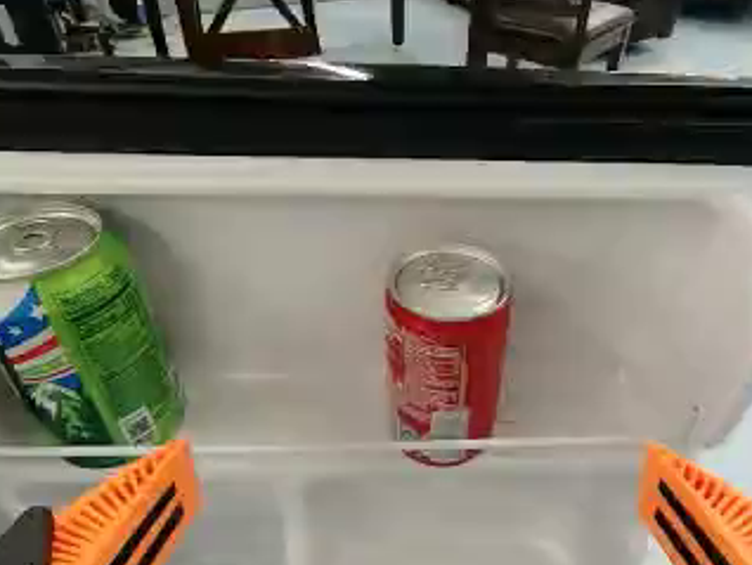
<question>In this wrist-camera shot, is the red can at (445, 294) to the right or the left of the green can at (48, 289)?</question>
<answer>right</answer>
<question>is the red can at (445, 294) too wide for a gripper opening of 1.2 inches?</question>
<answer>Yes</answer>
